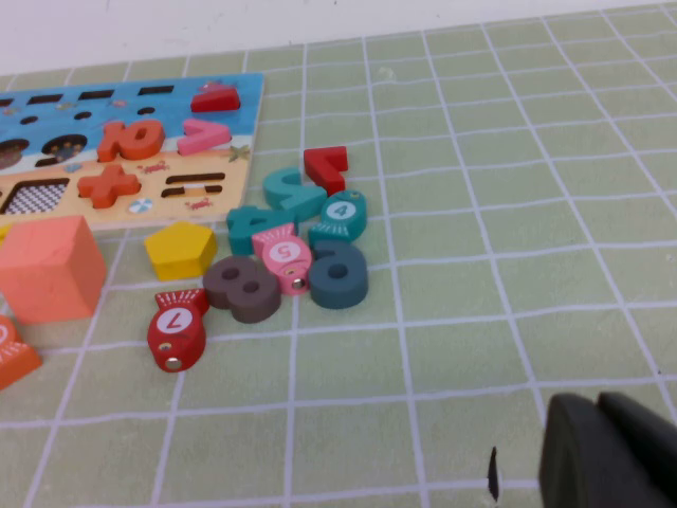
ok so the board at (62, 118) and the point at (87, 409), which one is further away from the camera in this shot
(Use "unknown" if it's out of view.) board at (62, 118)
